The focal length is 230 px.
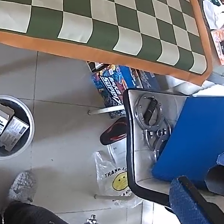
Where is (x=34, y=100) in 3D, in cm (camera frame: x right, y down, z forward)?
(-40.1, -5.9, 115.8)

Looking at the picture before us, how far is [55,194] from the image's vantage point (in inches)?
44.51

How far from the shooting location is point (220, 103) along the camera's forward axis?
96.3 centimetres

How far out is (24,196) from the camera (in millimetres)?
962

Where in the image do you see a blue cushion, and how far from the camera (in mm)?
[199,137], 906 mm

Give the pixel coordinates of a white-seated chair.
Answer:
(143, 168)

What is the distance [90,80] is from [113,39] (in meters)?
0.819

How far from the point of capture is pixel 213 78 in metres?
0.856

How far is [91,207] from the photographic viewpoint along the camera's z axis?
123.0 centimetres

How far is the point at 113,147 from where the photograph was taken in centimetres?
135.7

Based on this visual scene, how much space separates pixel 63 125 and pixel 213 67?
81.2cm

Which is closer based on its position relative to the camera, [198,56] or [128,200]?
[198,56]

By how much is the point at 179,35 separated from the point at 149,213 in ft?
3.665

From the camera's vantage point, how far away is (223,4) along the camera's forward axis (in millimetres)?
813

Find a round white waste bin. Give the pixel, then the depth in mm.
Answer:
(1, 126), 811 mm

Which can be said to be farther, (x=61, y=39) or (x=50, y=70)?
(x=50, y=70)

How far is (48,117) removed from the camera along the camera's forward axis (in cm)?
118.4

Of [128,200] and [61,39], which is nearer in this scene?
[61,39]

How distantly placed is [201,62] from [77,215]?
0.988 m

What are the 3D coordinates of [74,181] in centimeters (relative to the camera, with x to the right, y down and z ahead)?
(-19.9, 38.1, 120.1)
